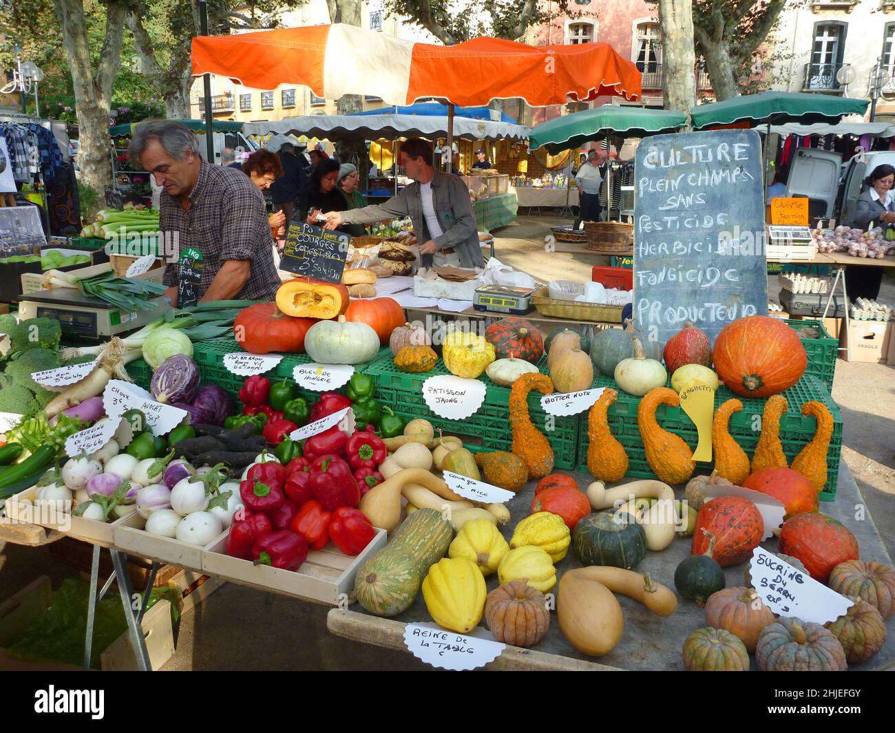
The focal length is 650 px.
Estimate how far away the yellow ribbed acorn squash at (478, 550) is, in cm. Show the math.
Edges: (457, 531), (503, 555)
True size: about 16.2 cm
Size in the image = sqrt((503 - 457)^2 + (555 - 531)^2) = 52 px
Distance from the camera = focal length * true size / size in the image = 650 * 16.2 / 52 = 202.5 cm
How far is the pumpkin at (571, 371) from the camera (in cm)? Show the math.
Edges: (549, 370), (593, 370)
True size: about 17.9 cm
Size in the image = 593 - 549 = 44 px
Distance from the camera = focal length * true size / size in the image = 650 * 17.9 / 44 = 264.4 cm
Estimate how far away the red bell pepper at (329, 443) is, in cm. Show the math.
Edges: (303, 446), (348, 440)
True size: about 16.9 cm
Size in the image = sqrt((348 - 303)^2 + (446 - 440)^2) = 45 px
Distance from the camera = focal length * true size / size in the image = 650 * 16.9 / 45 = 244.1 cm
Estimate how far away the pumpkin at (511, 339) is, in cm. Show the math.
Edges: (485, 338), (542, 338)
True size: about 25.5 cm
Size in the image = 542 - 485 = 57 px
Distance from the camera = focal length * true size / size in the image = 650 * 25.5 / 57 = 290.8 cm
